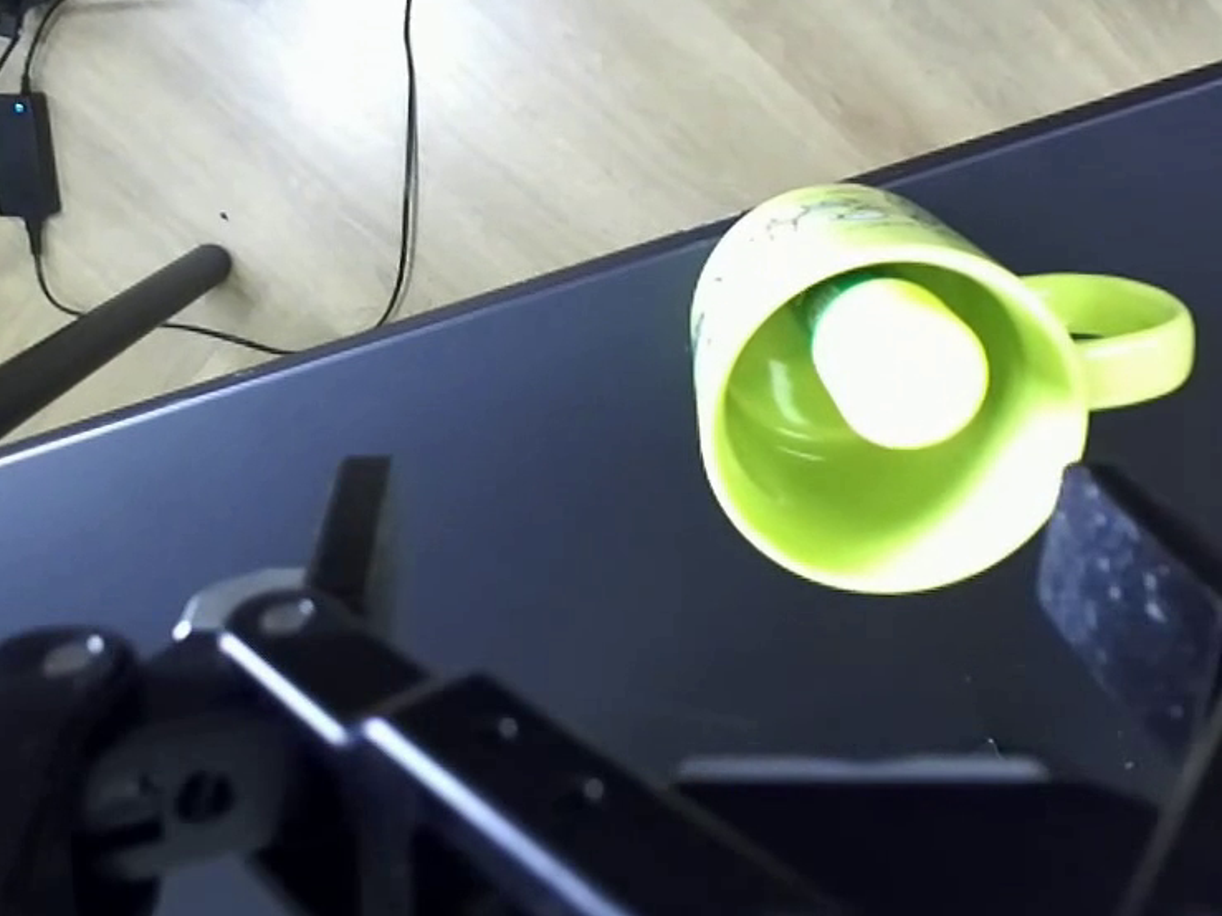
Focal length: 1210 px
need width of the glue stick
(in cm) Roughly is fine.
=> 3 centimeters
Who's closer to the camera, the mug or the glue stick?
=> the glue stick
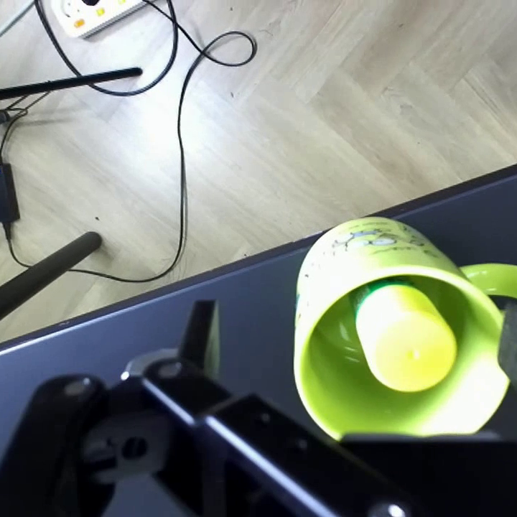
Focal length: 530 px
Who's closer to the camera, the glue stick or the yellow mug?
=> the glue stick
